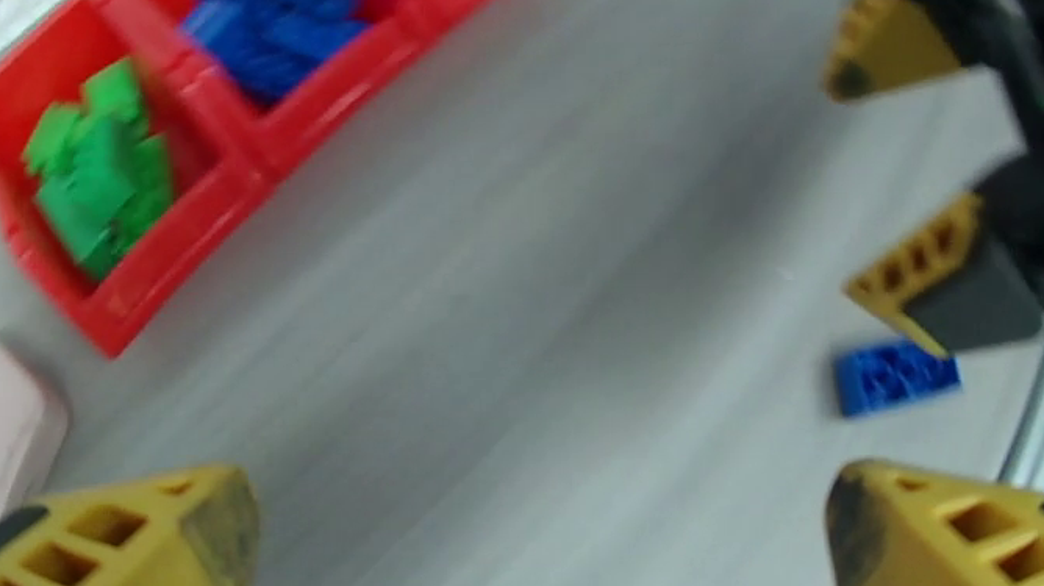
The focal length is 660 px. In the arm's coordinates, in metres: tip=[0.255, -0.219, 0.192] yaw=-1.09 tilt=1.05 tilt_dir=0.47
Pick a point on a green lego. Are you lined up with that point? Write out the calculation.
Green lego: at (110, 92)
Going straight down, the gripper lands at: (516, 550)
Error right in the picture: about -0.241 m
Error up in the picture: about 0.214 m
Picture right, in the arm's axes = (cos(yaw), sin(yaw)) = (cos(-1.09), sin(-1.09)) = (0.462, -0.887)
Picture up, in the arm's axes = (-sin(yaw), cos(yaw)) = (0.887, 0.462)
Move = error right * picture right + error up * picture up = -0.241 * (0.462, -0.887) + 0.214 * (0.887, 0.462) = (0.078, 0.313) m
New position = tip + move = (0.255, -0.219) + (0.078, 0.313) = (0.333, 0.094) m
Distance to move = sqrt(0.078^2 + 0.313^2) = 0.323 m
Lined up (within 0.02 m)? 0.323 >= 0.02, so no
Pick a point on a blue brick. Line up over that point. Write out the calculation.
Blue brick: at (882, 377)
Going straight down, the gripper lands at: (516, 550)
Error right in the picture: about 0.174 m
Error up in the picture: about 0.066 m
Picture right, in the arm's axes = (cos(yaw), sin(yaw)) = (cos(-1.09), sin(-1.09)) = (0.462, -0.887)
Picture up, in the arm's axes = (-sin(yaw), cos(yaw)) = (0.887, 0.462)
Move = error right * picture right + error up * picture up = 0.174 * (0.462, -0.887) + 0.066 * (0.887, 0.462) = (0.139, -0.124) m
New position = tip + move = (0.255, -0.219) + (0.139, -0.124) = (0.394, -0.343) m
Distance to move = sqrt(0.139^2 + (-0.124)^2) = 0.186 m
Lined up already (within 0.02 m)? 0.186 >= 0.02, so no
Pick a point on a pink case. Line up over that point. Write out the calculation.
Pink case: at (5, 427)
Going straight down, the gripper lands at: (516, 550)
Error right in the picture: about -0.254 m
Error up in the picture: about 0.015 m
Picture right, in the arm's axes = (cos(yaw), sin(yaw)) = (cos(-1.09), sin(-1.09)) = (0.462, -0.887)
Picture up, in the arm's axes = (-sin(yaw), cos(yaw)) = (0.887, 0.462)
Move = error right * picture right + error up * picture up = -0.254 * (0.462, -0.887) + 0.015 * (0.887, 0.462) = (-0.104, 0.232) m
New position = tip + move = (0.255, -0.219) + (-0.104, 0.232) = (0.151, 0.013) m
Distance to move = sqrt((-0.104)^2 + 0.232^2) = 0.254 m
Lined up already (within 0.02 m)? 0.254 >= 0.02, so no
